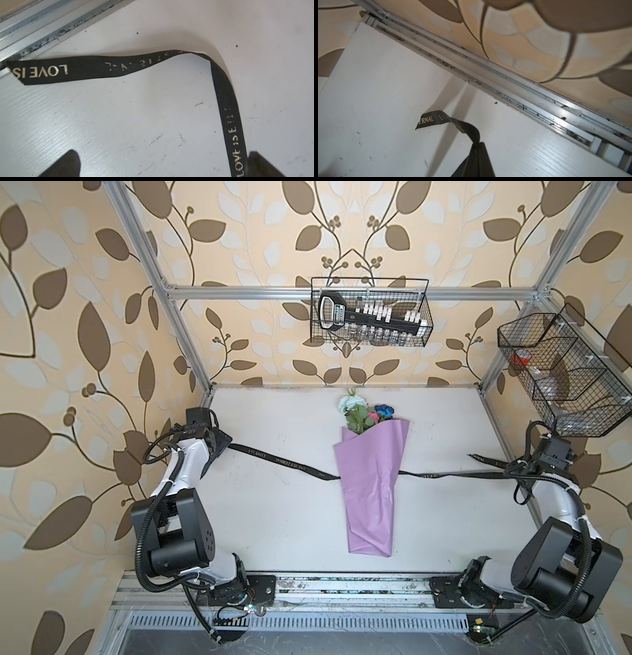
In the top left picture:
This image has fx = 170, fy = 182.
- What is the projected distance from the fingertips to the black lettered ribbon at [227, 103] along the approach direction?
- 11.7 cm.
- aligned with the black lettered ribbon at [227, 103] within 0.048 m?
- No.
